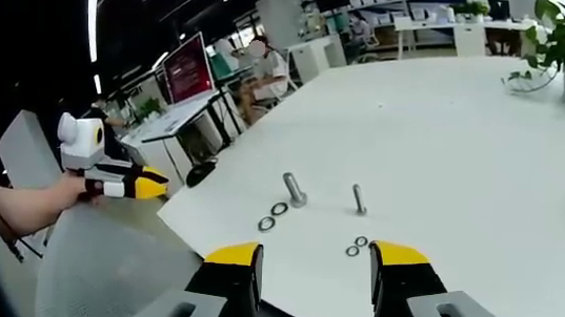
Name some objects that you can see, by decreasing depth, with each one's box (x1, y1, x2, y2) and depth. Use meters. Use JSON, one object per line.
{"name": "white desk", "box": [287, 35, 347, 84], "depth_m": 3.546}
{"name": "green potted plant", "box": [137, 98, 162, 121], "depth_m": 2.754}
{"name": "white desk", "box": [395, 17, 536, 60], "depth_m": 2.014}
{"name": "computer monitor", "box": [163, 33, 215, 104], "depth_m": 0.796}
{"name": "white desk", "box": [121, 91, 245, 195], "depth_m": 0.761}
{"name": "black computer mouse", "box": [186, 161, 216, 188], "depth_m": 0.634}
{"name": "silver metal bolt", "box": [283, 172, 307, 208], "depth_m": 0.401}
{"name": "metal washer", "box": [258, 216, 276, 233], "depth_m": 0.391}
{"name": "silver metal bolt", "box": [352, 184, 367, 216], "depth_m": 0.339}

